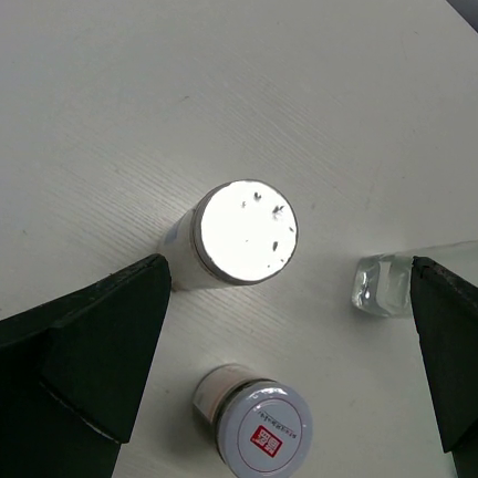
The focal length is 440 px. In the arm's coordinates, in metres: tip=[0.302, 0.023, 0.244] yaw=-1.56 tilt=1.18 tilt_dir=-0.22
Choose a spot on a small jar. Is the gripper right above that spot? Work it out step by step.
Small jar: at (259, 417)
Where the gripper would land: (160, 297)
Error right in the image ≈ 0.049 m
Error up in the image ≈ -0.079 m
Image right, in the arm's axes = (cos(yaw), sin(yaw)) = (cos(-1.56), sin(-1.56)) = (0.011, -1.000)
Image up, in the arm's axes = (-sin(yaw), cos(yaw)) = (1.000, 0.011)
Move = error right × image right + error up × image up = 0.049 × (0.011, -1.000) + (-0.079) × (1.000, 0.011) = (-0.078, -0.050) m
Goal = tip + move = (0.302, 0.023) + (-0.078, -0.050) = (0.224, -0.027) m
Distance to move = √((-0.078)² + (-0.050)²) = 0.093 m
Lined up (within 0.02 m)? 0.093 ≥ 0.02, so no
